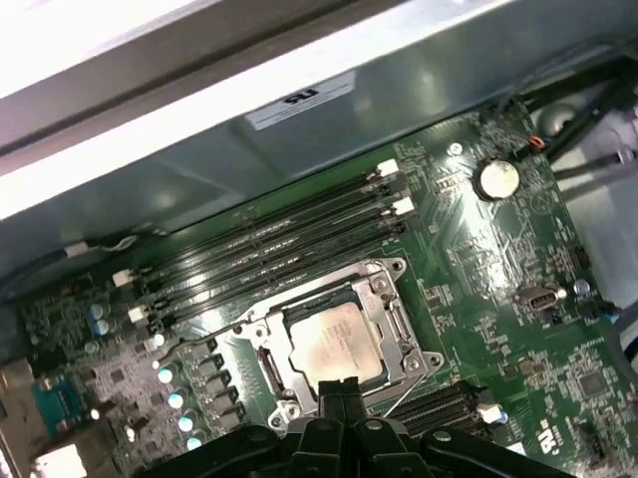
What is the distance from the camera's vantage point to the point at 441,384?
0.706 feet

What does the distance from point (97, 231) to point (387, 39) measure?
147 mm

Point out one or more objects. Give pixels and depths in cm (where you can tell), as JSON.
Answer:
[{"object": "thin wire lever", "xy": [401, 399]}, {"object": "cpu cover", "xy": [391, 321], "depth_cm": 20.9}]

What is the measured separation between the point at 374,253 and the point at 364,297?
0.080 feet

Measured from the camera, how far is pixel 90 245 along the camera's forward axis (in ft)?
0.60

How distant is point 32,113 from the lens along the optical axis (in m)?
0.07

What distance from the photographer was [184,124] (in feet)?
0.22

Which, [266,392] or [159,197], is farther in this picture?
[266,392]

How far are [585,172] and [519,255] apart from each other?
6.6cm

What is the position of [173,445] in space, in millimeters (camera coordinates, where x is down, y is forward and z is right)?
(115, 222, -81)

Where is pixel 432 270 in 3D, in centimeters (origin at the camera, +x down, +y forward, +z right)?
(1.5, 21.4, 6.2)

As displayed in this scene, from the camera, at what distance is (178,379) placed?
0.721ft

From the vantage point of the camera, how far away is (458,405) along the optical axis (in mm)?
210

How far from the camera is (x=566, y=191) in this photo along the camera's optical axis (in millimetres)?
225

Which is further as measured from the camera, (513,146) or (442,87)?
(513,146)

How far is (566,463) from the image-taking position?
214 mm

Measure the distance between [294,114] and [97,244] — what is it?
0.13 meters

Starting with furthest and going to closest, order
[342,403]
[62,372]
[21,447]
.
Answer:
[62,372]
[21,447]
[342,403]
